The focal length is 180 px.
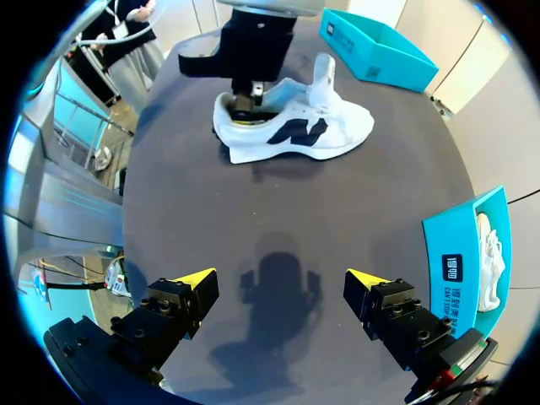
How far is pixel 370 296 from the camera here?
2.84 inches

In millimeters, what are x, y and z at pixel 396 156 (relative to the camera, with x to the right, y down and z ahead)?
(254, -113, 321)

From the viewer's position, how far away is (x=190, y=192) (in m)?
0.297

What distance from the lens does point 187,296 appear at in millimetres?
71

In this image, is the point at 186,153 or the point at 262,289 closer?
the point at 262,289

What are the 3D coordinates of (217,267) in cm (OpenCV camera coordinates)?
(-10.7, 9.8, 27.0)

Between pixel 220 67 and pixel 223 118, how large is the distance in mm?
105

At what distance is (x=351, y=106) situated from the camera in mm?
274

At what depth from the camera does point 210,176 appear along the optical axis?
304 mm

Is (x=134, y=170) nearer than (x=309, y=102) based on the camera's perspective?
No

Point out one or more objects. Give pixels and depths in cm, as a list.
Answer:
- white shoe (294,131): 24.4 cm

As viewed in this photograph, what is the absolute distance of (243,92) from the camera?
154 mm

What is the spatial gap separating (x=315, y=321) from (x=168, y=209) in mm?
334

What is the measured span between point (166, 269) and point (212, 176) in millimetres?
195

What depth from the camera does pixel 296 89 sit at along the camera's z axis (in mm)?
228

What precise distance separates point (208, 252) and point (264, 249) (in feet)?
0.313

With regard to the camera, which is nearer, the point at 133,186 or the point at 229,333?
the point at 229,333

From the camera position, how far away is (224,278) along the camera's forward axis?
26.6 cm
